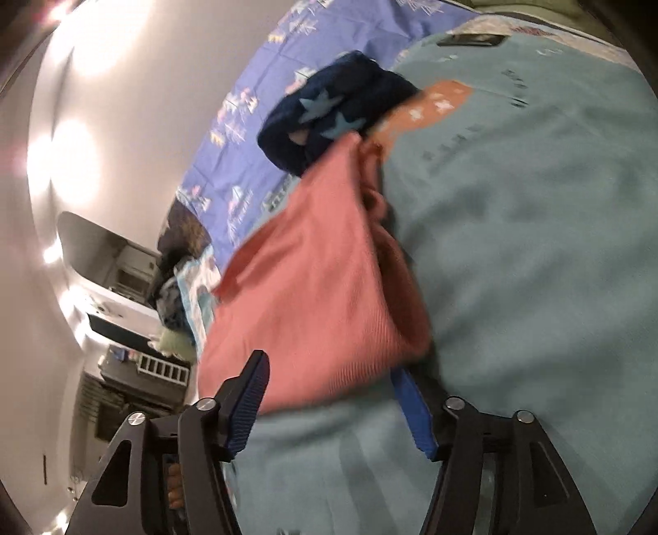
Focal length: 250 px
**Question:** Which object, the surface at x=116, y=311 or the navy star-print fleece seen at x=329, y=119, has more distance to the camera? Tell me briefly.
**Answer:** The more distant is the surface at x=116, y=311.

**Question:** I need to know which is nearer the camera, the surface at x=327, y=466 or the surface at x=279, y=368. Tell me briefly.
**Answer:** Going with the surface at x=327, y=466.

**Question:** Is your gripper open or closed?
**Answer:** Open.

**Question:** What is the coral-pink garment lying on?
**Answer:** The bed, partly on the grey-green fabric.

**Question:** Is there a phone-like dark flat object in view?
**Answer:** Yes, at the top.

